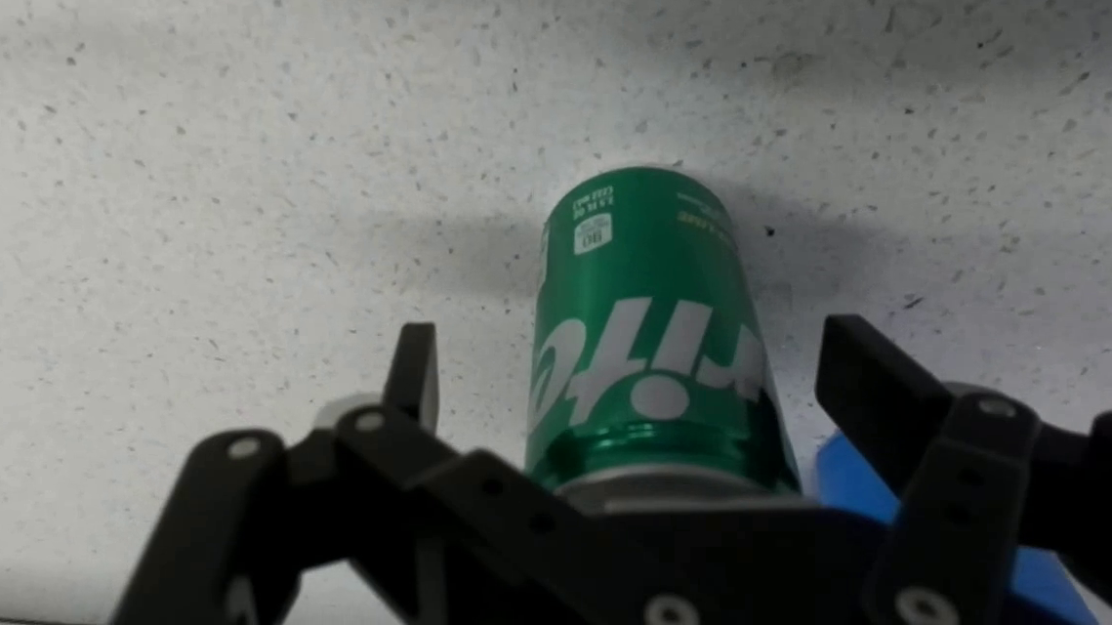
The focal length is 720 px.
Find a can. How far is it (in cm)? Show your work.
Location: (643, 284)
Edges: (532, 347), (760, 327)
Span in pixels = √((760 − 532)² + (347 − 327)²) = 229 px
Actual span ≈ 5.3 cm
Distance = focal length × actual span ÷ span in pixels = 720 × 5.3 ÷ 229 = 16.7 cm
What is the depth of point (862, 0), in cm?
16.3
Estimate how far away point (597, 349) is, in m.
0.155
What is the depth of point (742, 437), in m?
0.137
